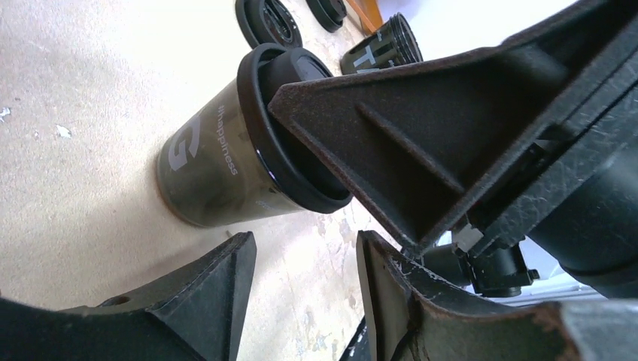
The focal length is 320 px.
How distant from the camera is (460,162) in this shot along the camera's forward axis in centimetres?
10.3

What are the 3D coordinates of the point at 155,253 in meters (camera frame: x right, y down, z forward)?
(-0.093, 0.038, 0.177)

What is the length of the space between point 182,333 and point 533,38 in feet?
0.38

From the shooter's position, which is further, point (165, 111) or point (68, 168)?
point (165, 111)

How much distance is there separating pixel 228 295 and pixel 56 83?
147 mm

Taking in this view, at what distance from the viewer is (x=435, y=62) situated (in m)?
0.10

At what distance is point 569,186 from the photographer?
0.10 metres

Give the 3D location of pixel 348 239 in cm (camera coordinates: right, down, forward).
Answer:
(2.8, 6.2, 35.9)

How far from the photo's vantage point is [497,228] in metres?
0.11

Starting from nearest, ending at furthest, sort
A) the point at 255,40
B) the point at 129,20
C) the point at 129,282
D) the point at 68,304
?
the point at 68,304 → the point at 129,282 → the point at 129,20 → the point at 255,40

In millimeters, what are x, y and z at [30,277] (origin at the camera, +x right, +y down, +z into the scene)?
(-121, 39, 132)

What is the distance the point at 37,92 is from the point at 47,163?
0.04m

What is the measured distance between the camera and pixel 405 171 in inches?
4.28

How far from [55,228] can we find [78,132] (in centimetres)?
5.0

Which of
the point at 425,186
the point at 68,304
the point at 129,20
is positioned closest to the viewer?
the point at 425,186

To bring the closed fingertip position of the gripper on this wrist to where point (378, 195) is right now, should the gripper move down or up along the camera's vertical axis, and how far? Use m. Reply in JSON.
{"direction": "up", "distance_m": 0.021}

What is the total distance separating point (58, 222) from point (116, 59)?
4.08 inches

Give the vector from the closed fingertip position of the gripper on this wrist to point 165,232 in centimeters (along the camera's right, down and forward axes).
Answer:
(-8.4, 0.3, 3.8)

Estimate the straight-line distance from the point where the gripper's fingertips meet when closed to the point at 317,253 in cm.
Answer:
16.0

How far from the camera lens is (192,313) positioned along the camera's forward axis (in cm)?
7.8

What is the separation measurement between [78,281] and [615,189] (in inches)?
8.47

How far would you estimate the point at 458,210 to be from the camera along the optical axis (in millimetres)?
93

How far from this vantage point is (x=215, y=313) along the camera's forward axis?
3.69 inches

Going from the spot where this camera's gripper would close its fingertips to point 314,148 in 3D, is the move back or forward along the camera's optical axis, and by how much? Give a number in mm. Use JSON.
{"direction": "back", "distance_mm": 28}

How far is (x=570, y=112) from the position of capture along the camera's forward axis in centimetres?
8.2

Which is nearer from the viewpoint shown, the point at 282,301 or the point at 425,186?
the point at 425,186

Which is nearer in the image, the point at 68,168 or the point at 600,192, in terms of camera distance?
the point at 600,192
